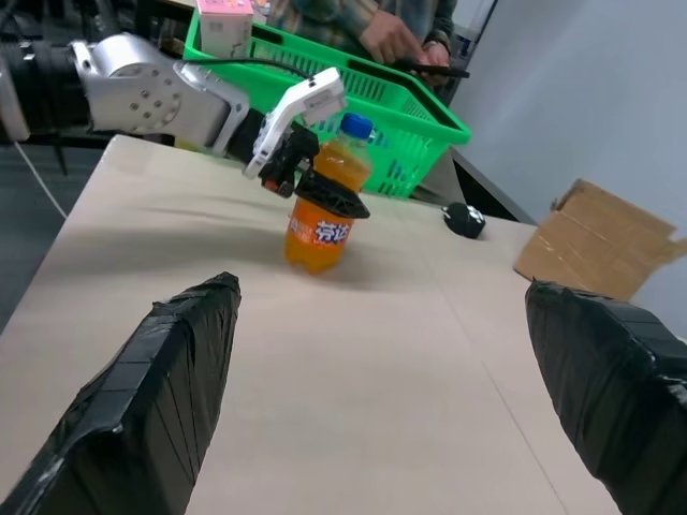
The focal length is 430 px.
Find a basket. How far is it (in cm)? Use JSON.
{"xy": [430, 108], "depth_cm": 68.8}
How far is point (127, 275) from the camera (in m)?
0.349
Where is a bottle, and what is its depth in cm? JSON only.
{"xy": [321, 220], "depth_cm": 40.6}
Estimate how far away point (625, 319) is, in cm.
7.0
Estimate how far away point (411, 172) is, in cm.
65.2
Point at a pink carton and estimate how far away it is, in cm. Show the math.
Position in the image: (224, 18)
Edge pixels: (200, 30), (251, 30)
Size in the image = 251 - 200 = 51 px
Real size ≈ 6.0 cm
Distance from the camera = focal length · real size / size in the image = 430 · 6.0 / 51 = 50.6 cm
